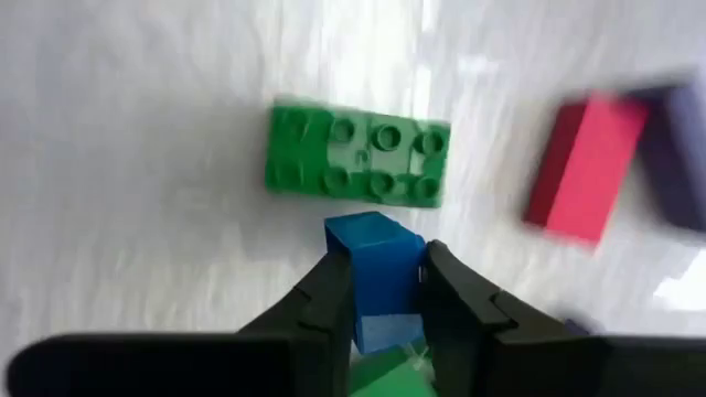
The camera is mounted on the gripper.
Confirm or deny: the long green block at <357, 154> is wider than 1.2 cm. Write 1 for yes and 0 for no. 1
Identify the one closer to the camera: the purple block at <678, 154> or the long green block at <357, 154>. long green block
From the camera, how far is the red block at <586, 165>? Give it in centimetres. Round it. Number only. 15
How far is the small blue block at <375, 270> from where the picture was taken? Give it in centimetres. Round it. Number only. 9
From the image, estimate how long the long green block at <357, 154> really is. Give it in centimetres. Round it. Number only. 6
